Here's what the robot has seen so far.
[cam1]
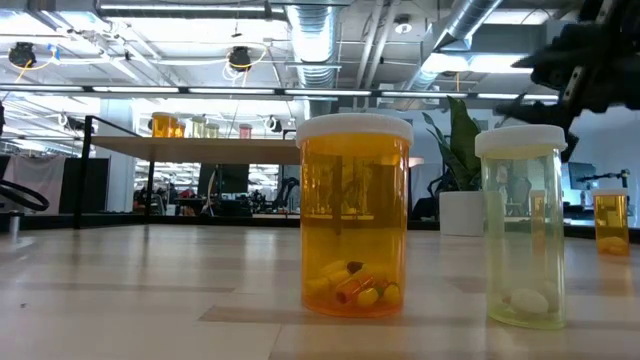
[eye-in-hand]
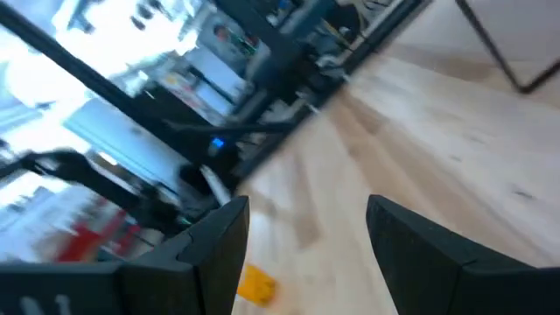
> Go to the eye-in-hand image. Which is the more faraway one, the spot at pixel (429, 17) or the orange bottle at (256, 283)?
spot at pixel (429, 17)
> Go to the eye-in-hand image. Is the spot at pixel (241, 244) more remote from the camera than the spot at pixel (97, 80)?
No
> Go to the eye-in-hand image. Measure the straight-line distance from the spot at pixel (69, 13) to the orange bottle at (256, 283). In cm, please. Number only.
435.9
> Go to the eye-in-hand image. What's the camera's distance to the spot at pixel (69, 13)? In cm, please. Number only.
337.2
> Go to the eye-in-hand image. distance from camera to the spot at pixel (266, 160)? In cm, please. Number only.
80.6
